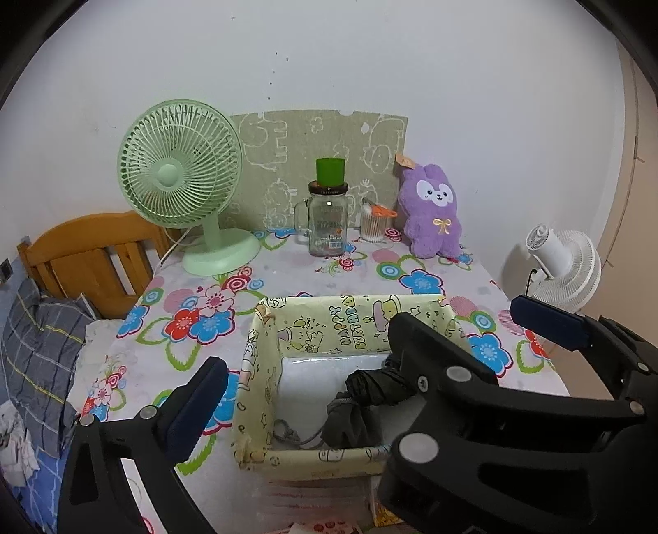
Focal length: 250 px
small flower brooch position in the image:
not found
depth to the spot at pixel (139, 267):
0.576 metres
pixel of the purple plush bunny:
(434, 210)
the green table fan depth estimate:
0.285 metres
